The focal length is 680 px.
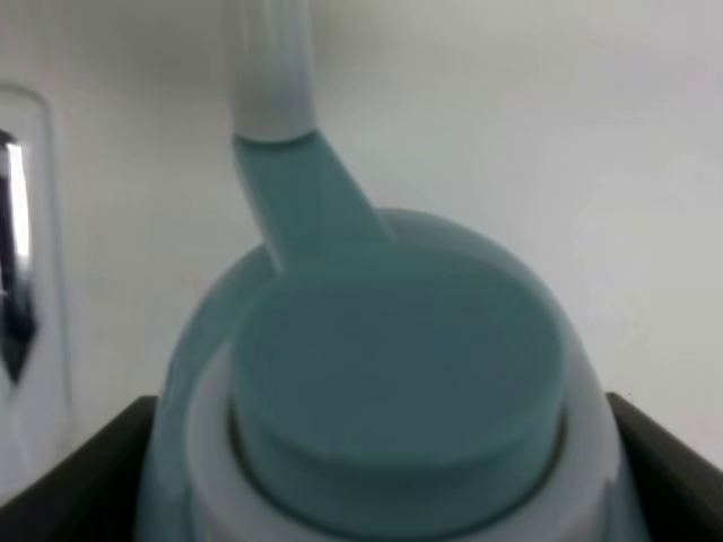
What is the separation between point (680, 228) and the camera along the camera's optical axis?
236 millimetres

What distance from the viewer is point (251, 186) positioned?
241mm

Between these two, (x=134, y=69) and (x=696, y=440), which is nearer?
(x=134, y=69)

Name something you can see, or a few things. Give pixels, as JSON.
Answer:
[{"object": "pencil sharpener", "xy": [395, 373]}]

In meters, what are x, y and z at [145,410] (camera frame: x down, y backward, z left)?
(0.021, -0.108, 0.034)

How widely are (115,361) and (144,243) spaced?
0.173 feet

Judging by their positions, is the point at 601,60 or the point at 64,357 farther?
the point at 64,357

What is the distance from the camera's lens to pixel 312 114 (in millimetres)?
232

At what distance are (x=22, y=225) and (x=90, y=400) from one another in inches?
3.14

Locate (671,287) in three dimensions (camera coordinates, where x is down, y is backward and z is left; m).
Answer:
(0.004, -0.244, -0.111)

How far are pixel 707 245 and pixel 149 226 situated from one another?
0.649ft

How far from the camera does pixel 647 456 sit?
0.306ft

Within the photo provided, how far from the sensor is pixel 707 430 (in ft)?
0.86

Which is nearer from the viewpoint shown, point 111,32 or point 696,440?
point 111,32

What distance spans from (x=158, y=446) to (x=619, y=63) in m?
0.19

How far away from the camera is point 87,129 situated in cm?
23.9

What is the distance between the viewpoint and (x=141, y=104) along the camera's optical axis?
0.23m

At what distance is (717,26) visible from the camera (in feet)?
0.70
